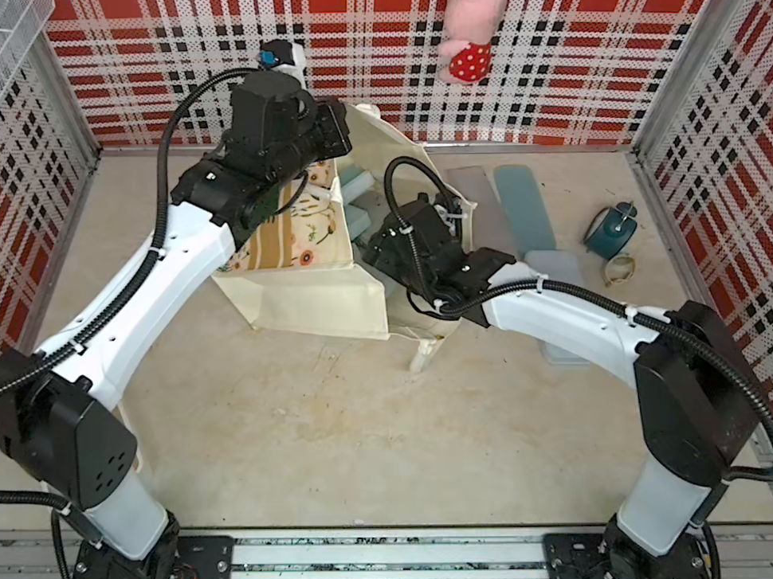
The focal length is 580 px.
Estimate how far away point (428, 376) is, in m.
0.912
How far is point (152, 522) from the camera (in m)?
0.629
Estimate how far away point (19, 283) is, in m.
1.021
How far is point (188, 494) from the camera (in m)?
0.826
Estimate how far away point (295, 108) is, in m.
0.576
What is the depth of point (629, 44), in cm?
109.0
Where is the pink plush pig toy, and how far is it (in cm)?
(475, 9), 93.6 cm
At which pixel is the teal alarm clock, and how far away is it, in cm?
(614, 229), 99.5 cm
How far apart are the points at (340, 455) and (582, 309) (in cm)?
46.3
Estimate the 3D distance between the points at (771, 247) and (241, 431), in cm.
86.5
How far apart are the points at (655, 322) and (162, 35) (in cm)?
92.2
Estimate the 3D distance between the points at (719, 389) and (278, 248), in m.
0.540
